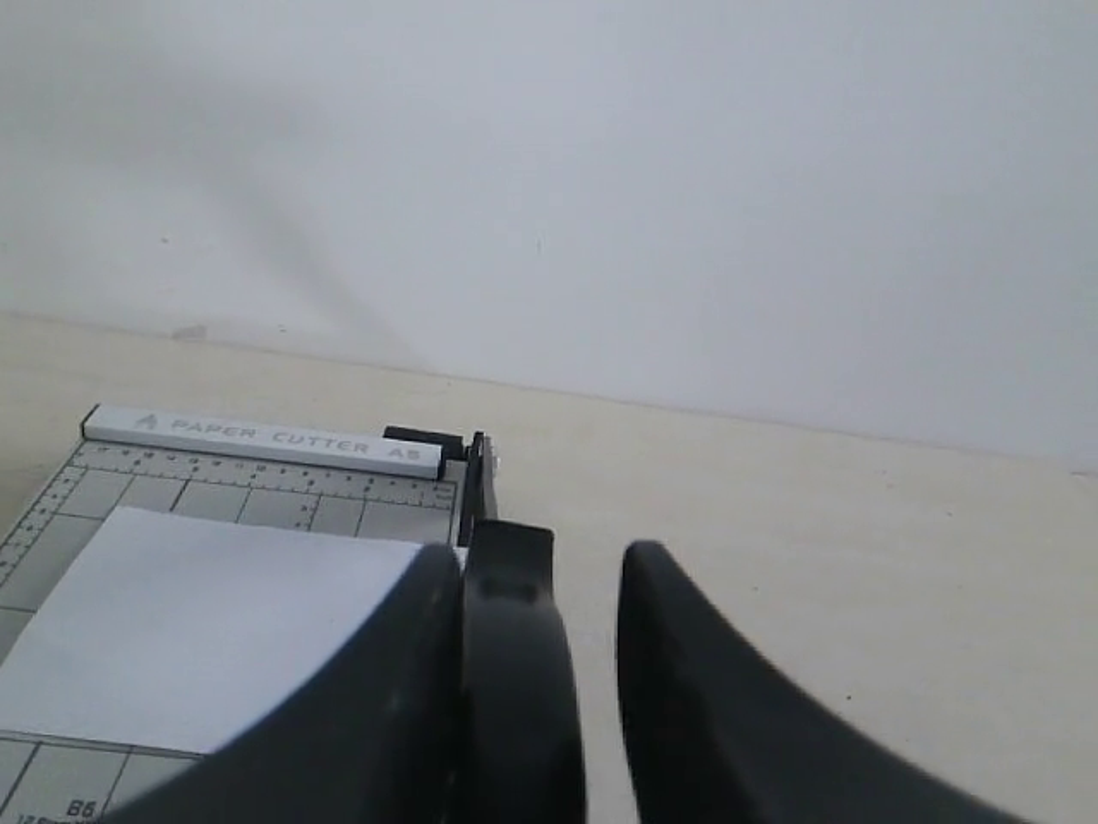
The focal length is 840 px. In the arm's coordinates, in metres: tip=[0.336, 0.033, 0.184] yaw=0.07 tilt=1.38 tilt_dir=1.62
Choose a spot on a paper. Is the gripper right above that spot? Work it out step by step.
Paper: pixel (180, 627)
Where the gripper would land: below the picture
Gap right in the picture ≈ -0.110 m
Gap up in the picture ≈ 0.135 m
Picture right, in the arm's axes = (cos(yaw), sin(yaw)) = (cos(0.07), sin(0.07)) = (0.998, 0.070)
Picture up, in the arm's axes = (-sin(yaw), cos(yaw)) = (-0.070, 0.998)
Move = gap right × picture right + gap up × picture up = -0.110 × (0.998, 0.070) + 0.135 × (-0.070, 0.998) = (-0.119, 0.127) m
Goal = tip + move = (0.336, 0.033) + (-0.119, 0.127) = (0.217, 0.160) m
Length of the move = √((-0.119)² + 0.127²) = 0.174 m
Lined up (within 0.02 m)? 0.174 ≥ 0.02, so no
